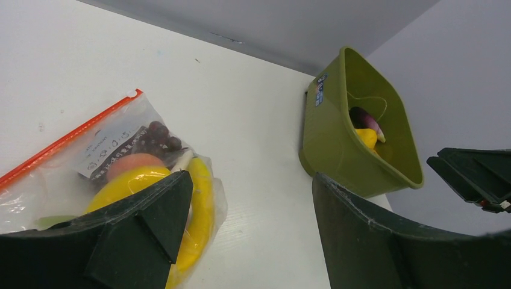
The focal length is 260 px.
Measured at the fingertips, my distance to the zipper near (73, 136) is 33 cm.
